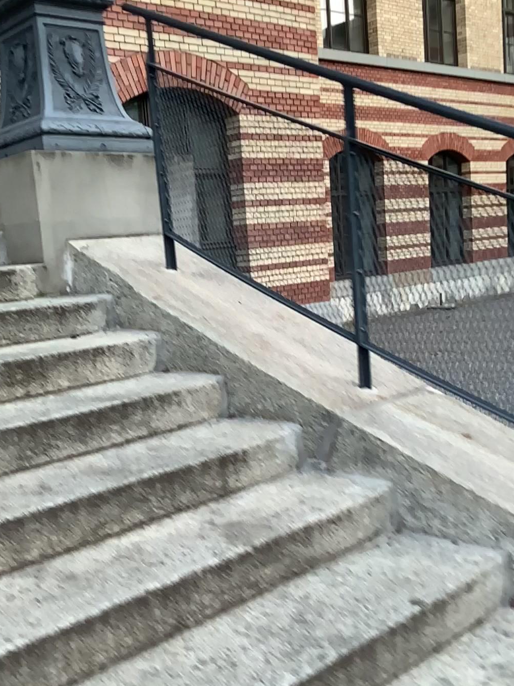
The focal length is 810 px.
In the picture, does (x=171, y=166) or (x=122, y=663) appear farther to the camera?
(x=171, y=166)

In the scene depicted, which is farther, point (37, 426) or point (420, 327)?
point (420, 327)

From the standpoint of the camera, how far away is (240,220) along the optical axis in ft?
9.94

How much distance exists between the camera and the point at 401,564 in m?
2.12

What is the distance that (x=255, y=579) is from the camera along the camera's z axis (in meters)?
1.99

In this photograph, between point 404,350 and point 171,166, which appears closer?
point 404,350

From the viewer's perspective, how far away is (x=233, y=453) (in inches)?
93.4

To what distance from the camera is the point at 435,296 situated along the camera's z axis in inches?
100

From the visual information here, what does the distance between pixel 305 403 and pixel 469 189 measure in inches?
31.8

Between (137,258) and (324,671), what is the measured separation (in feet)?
6.64

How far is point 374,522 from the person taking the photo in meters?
2.28

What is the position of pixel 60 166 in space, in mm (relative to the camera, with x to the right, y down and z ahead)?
(-831, -745, 3418)

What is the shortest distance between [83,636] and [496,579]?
3.52ft

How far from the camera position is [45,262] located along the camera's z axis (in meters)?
3.34

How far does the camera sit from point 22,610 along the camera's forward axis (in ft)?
5.42

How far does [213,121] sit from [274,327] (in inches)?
32.4

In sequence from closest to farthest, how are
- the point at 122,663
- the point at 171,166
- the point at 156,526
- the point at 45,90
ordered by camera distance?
1. the point at 122,663
2. the point at 156,526
3. the point at 171,166
4. the point at 45,90

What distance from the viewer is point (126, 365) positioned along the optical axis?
2812 millimetres

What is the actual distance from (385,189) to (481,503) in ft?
3.28

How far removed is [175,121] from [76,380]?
46.0 inches

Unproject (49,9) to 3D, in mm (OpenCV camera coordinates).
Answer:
(-908, -1453, 3547)

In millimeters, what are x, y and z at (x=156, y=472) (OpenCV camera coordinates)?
(-271, 350, 2166)

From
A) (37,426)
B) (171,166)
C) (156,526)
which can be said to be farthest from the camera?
(171,166)
